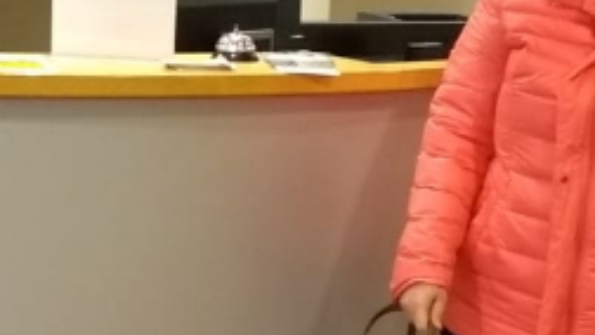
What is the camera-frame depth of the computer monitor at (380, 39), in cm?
326.7
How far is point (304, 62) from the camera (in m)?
2.645
